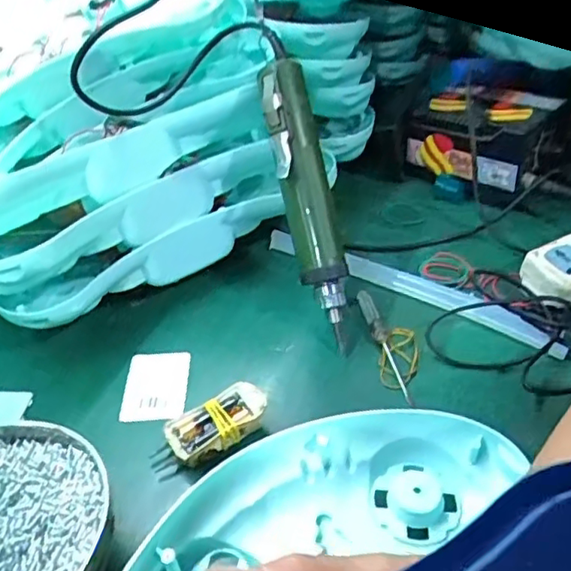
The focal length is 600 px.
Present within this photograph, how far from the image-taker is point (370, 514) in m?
0.368

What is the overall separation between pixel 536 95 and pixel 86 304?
413 mm

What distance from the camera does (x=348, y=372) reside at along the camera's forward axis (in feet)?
1.656

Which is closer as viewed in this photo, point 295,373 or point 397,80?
point 295,373

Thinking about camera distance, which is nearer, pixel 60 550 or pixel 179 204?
pixel 60 550

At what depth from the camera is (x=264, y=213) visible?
0.543 metres

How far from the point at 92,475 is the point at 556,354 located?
0.360 meters

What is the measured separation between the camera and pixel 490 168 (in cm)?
58.0

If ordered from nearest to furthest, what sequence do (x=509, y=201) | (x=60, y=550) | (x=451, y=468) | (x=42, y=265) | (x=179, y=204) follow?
(x=60, y=550) → (x=451, y=468) → (x=42, y=265) → (x=179, y=204) → (x=509, y=201)

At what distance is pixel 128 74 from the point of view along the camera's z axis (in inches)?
19.64

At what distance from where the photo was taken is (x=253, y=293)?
0.618 m

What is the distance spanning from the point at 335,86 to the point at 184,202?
16.9 centimetres

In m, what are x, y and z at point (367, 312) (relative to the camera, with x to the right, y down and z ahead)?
(0.072, 0.024, 0.532)

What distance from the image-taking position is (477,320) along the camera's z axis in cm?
51.2

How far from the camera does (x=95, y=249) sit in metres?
0.489

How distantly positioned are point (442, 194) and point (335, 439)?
31.8 cm

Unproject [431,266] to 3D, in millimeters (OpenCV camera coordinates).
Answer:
(137, -18, 568)

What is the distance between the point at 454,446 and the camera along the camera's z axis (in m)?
0.379

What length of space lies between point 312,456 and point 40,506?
16.5 cm

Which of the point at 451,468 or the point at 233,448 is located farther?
the point at 233,448

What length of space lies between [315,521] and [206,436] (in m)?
0.108

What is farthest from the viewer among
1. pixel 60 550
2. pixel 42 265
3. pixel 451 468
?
pixel 42 265

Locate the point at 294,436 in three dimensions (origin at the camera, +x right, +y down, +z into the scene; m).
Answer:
(0.005, 0.095, 0.379)
